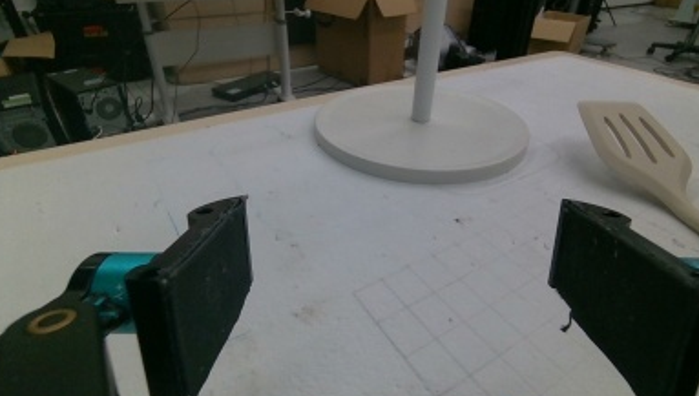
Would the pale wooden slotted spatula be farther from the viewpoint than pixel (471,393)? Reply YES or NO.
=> YES.
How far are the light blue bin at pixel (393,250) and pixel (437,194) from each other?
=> Not in frame.
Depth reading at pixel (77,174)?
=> Approx. 32.8 cm.
